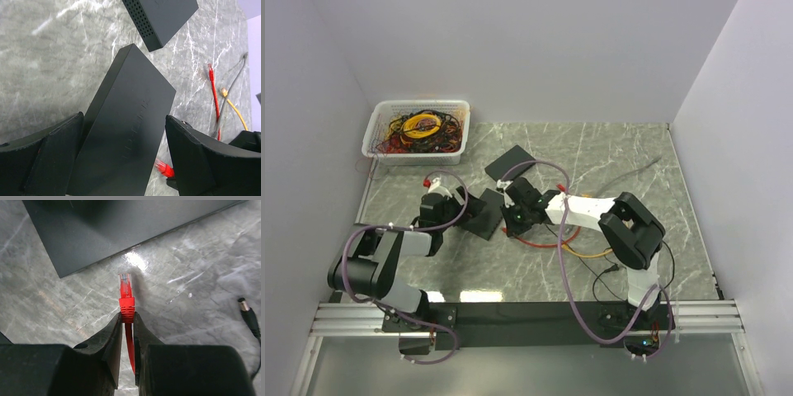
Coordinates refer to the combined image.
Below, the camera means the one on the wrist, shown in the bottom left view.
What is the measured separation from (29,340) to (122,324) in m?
0.193

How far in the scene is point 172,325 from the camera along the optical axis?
155 mm

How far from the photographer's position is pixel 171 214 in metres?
0.101

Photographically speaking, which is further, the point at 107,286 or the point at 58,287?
the point at 58,287

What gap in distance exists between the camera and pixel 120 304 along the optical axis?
136mm

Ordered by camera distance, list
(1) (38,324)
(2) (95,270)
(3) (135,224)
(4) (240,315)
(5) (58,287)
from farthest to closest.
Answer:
(1) (38,324)
(5) (58,287)
(2) (95,270)
(4) (240,315)
(3) (135,224)

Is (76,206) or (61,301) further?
(61,301)

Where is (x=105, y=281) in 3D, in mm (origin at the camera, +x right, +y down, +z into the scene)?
(-29, -16, 163)

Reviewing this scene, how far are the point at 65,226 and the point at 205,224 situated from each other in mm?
109

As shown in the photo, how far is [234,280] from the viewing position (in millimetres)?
125

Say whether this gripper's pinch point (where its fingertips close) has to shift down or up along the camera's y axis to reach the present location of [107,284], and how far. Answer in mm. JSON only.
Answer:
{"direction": "up", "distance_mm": 32}

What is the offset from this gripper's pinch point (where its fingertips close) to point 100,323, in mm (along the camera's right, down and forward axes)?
(-33, 12, 36)

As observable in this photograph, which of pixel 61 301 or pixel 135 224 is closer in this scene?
pixel 135 224

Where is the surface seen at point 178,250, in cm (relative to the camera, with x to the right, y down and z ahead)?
(3.7, -3.8, 13.0)

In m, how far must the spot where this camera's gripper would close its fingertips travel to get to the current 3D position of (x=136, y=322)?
0.033

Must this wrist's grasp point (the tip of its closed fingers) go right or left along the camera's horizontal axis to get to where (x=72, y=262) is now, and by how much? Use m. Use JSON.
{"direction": "left", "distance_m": 0.048}

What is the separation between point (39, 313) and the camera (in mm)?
214

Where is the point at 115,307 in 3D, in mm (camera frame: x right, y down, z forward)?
(-19, 11, 170)

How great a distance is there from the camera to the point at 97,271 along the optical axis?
16.2 centimetres

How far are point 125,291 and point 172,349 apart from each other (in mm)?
104

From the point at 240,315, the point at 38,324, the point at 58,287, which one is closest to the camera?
the point at 240,315

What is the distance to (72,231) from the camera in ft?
0.420

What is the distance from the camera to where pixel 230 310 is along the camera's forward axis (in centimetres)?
13.3

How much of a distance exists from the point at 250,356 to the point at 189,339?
0.172 ft

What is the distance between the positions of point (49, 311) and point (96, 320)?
0.069m

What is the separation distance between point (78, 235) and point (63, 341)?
0.493 ft

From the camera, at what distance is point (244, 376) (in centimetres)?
3.1
